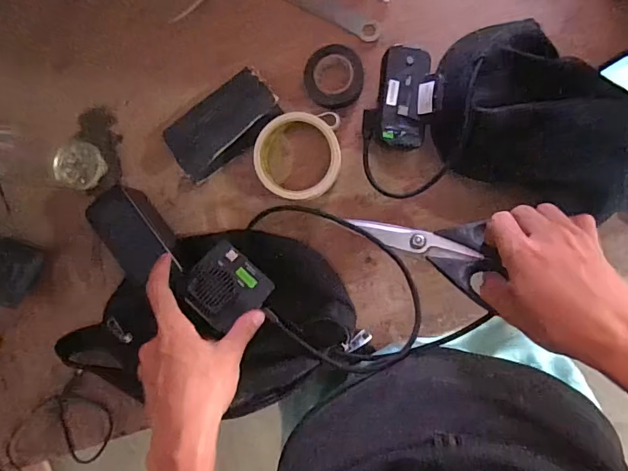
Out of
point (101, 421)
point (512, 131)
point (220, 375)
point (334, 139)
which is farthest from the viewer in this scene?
point (101, 421)

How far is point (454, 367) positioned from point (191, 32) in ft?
1.527

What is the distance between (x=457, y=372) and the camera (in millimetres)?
395

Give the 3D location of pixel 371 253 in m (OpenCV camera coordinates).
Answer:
(0.064, 0.020, 0.502)

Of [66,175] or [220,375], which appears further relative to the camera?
[66,175]

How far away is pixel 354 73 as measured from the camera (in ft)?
1.624

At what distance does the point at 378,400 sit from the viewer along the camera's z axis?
0.386m

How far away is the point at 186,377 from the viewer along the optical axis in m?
0.373

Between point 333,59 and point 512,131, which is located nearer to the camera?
point 512,131

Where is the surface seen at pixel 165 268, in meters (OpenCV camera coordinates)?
(-0.142, 0.032, 0.437)

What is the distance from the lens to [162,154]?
0.542 m

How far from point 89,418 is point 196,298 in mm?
246

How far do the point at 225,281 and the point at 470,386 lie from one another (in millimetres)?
251

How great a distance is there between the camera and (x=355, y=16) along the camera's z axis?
20.23 inches

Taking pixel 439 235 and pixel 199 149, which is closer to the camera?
pixel 439 235

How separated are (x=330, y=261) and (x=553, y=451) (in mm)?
274

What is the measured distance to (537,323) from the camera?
33.6cm

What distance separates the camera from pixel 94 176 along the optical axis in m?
0.533

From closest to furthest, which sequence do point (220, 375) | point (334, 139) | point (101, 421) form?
1. point (220, 375)
2. point (334, 139)
3. point (101, 421)

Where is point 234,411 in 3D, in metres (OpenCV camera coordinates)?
(-0.074, 0.164, 0.423)

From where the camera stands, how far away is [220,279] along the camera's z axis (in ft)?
1.532

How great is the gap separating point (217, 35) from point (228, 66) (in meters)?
0.040

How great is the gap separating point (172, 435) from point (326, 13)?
45.7cm
